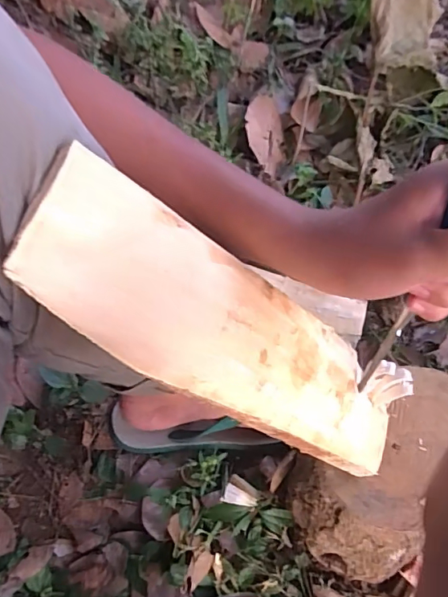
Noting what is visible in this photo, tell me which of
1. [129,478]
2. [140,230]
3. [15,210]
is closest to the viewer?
[15,210]

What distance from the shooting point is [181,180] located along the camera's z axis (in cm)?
31.4

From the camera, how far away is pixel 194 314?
276mm

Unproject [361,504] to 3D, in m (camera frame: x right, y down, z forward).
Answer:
(0.135, 0.202, 0.425)

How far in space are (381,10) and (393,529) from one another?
2.282ft

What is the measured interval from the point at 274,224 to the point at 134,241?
92 millimetres

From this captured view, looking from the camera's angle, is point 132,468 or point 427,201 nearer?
point 427,201

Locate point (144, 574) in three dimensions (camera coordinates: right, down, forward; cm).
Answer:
(-9.3, 31.9, 50.6)

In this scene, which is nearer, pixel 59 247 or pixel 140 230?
pixel 59 247

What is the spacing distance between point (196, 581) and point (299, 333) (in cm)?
31.6

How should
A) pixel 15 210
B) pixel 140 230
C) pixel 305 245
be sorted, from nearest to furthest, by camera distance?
1. pixel 15 210
2. pixel 140 230
3. pixel 305 245

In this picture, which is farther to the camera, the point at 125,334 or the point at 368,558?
the point at 368,558

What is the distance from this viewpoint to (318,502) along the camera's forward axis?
44.6 centimetres

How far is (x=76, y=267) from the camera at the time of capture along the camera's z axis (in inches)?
9.32

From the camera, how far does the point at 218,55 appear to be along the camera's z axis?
83.7cm

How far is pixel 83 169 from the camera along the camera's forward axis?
0.815 feet

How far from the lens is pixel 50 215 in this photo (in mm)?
231

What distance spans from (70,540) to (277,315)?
409 millimetres

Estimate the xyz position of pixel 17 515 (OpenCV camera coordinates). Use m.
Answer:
(-0.242, 0.259, 0.549)

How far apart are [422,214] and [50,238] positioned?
0.185m

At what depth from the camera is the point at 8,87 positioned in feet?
0.718

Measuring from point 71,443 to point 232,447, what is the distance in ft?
0.652

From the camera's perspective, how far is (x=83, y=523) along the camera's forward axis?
0.550m
